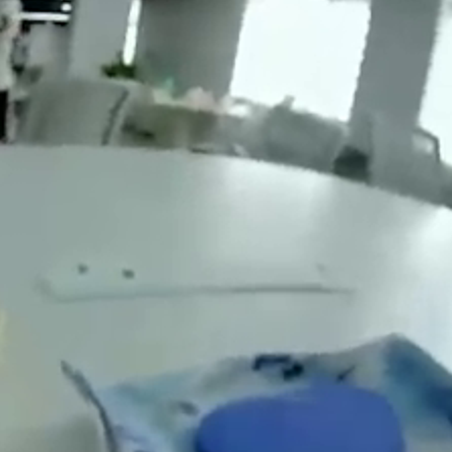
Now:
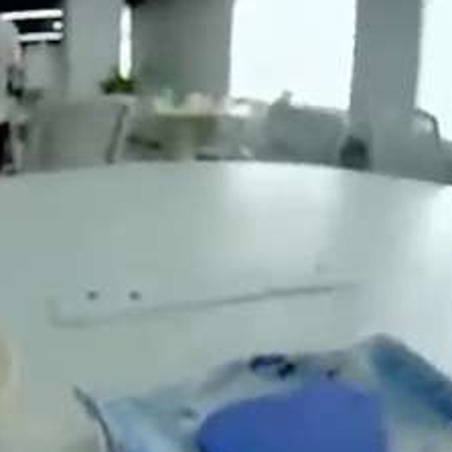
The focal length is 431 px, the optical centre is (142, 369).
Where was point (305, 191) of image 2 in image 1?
[305, 193]
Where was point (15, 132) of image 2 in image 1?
[11, 107]
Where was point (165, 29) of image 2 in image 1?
[173, 22]
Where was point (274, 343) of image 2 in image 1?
[278, 342]
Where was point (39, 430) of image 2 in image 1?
[16, 411]
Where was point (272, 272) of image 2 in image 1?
[273, 267]
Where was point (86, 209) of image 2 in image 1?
[80, 184]
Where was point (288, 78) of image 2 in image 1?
[292, 83]
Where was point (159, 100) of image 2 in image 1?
[158, 91]
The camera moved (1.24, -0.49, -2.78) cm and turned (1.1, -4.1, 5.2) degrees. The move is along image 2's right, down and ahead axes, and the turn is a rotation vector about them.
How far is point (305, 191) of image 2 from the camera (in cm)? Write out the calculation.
Match in image 1: (305, 193)
Lens distortion: too large to triangulate
Depth ≈ 69.3 cm
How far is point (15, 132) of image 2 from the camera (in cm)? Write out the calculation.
Match in image 1: (11, 107)
Lens distortion: too large to triangulate
Depth ≈ 212.0 cm
